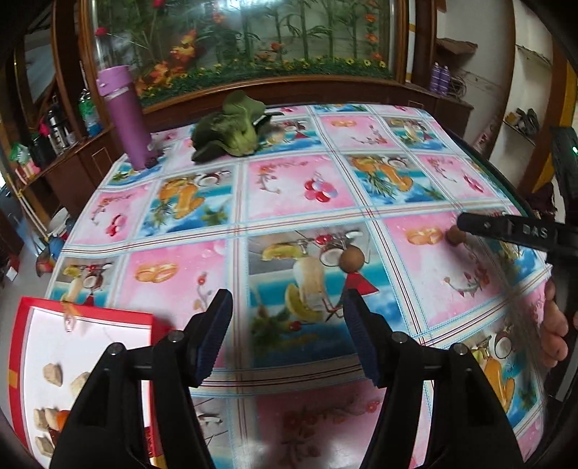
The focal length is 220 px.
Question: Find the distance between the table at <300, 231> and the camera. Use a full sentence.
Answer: The table at <300, 231> is at a depth of 215mm.

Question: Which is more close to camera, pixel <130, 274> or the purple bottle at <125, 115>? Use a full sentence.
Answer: From the camera's viewpoint, the closer of pixel <130, 274> and the purple bottle at <125, 115> is pixel <130, 274>.

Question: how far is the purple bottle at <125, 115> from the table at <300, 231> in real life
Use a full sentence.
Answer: The direct distance between the table at <300, 231> and the purple bottle at <125, 115> works out to 355mm.

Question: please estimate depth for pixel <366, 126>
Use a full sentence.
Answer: Measured from the camera, pixel <366, 126> is 378mm away.

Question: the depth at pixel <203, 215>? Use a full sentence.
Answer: Looking through the camera, pixel <203, 215> is about 240mm away.

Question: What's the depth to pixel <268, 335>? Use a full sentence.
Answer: Pixel <268, 335> appears at a camera distance of 152mm.

